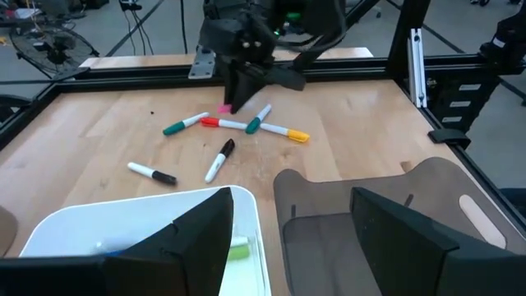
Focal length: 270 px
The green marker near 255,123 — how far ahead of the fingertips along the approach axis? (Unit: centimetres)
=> 34.6 cm
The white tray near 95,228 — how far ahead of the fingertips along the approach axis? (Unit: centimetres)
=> 12.4 cm
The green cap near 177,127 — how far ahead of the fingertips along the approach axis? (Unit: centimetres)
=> 34.2 cm
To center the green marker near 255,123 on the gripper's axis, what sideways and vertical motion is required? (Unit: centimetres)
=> left 2.9 cm and down 5.7 cm
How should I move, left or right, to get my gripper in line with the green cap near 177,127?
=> left
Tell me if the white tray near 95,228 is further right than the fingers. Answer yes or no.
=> no
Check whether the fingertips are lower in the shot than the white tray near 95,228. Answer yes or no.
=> no
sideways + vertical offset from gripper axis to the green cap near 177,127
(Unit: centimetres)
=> left 16.0 cm and down 6.1 cm
